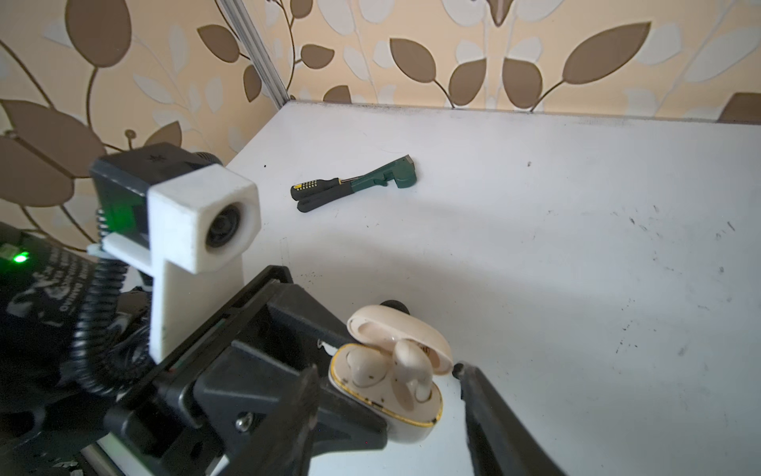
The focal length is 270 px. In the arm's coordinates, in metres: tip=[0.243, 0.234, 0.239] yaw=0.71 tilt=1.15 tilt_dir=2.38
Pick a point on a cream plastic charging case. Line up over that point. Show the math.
Cream plastic charging case: pixel (379, 326)
Where the gripper would land: (399, 396)
Error right in the image ≈ -0.008 m
Error up in the image ≈ 0.026 m
Image right, in the arm's axes = (cos(yaw), sin(yaw)) = (cos(0.71), sin(0.71)) = (0.758, 0.652)
Image up, in the arm's axes = (-sin(yaw), cos(yaw)) = (-0.652, 0.758)
Move = error right × image right + error up × image up = -0.008 × (0.758, 0.652) + 0.026 × (-0.652, 0.758) = (-0.023, 0.014) m
Goal = tip + move = (0.243, 0.234) + (-0.023, 0.014) = (0.220, 0.248) m
Length of the move = √((-0.023)² + 0.014²) = 0.027 m
Already lined up (within 0.02 m)? 0.027 ≥ 0.02, so no
